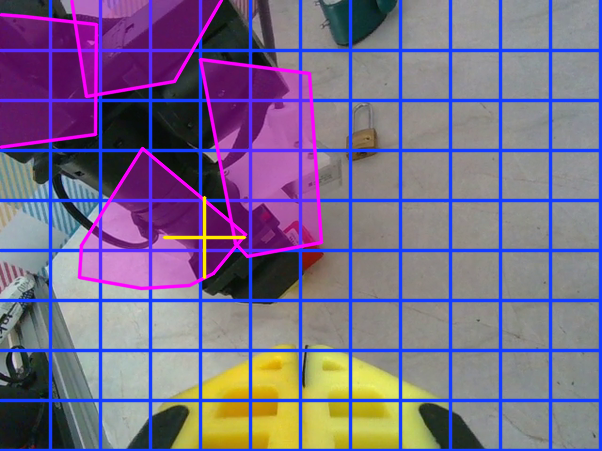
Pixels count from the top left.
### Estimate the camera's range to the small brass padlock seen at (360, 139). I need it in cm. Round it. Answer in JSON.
{"answer_cm": 36}

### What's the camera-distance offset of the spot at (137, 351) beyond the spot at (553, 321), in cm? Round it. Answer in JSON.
{"answer_cm": 18}

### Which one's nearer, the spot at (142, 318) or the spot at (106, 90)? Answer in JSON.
{"answer": "spot at (106, 90)"}

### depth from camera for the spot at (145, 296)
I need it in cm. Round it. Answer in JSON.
{"answer_cm": 43}

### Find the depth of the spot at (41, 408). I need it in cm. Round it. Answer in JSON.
{"answer_cm": 40}

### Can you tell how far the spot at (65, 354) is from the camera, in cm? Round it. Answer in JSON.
{"answer_cm": 46}

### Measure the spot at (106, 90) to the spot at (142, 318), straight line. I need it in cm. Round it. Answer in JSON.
{"answer_cm": 31}

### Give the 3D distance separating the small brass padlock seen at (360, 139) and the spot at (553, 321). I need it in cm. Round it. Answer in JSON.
{"answer_cm": 22}

